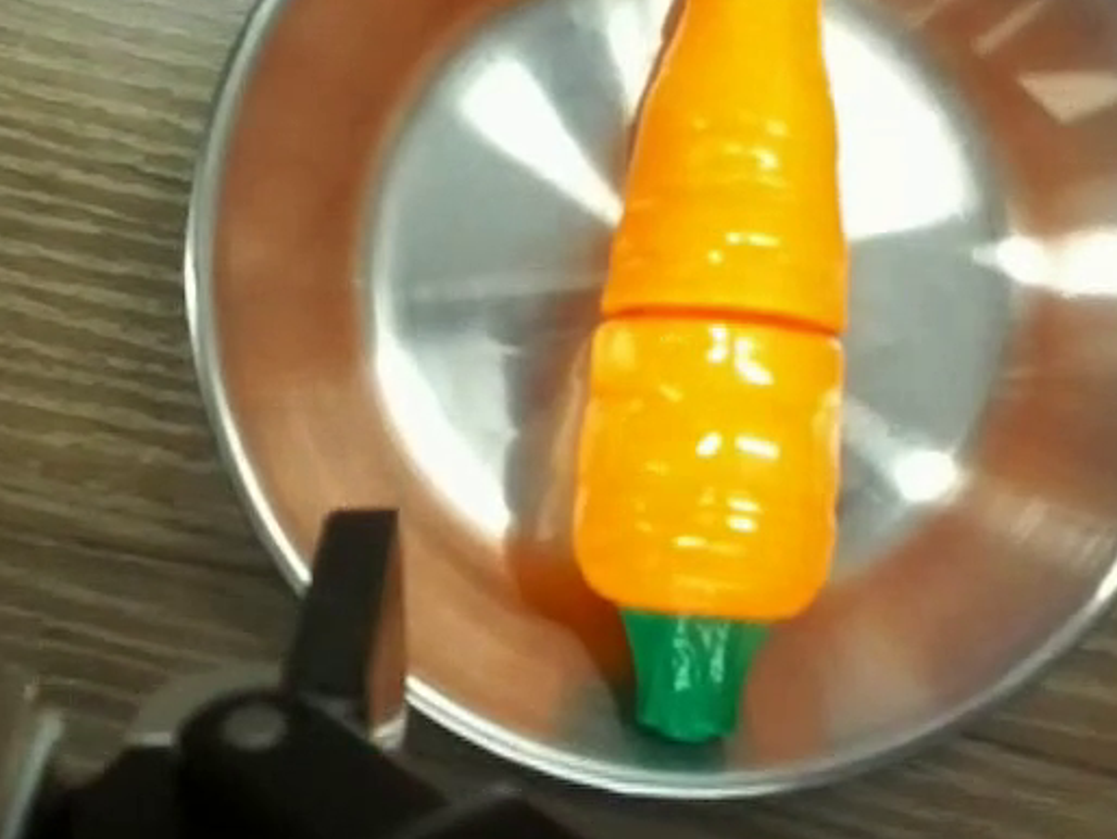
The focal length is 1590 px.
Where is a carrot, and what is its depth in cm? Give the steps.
Position in the image: (716, 364)
Edge pixels: (604, 315), (841, 327)
Size in the image = √((841 − 604)² + (327 − 315)²) = 237 px
Actual size ≈ 3.1 cm
Depth = focal length × actual size / size in the image = 1590 × 3.1 / 237 = 20.8 cm
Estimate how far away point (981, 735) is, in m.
0.246
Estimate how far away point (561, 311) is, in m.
0.234
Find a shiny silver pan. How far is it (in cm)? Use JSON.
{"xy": [455, 27], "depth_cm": 22.6}
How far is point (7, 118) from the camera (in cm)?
22.9
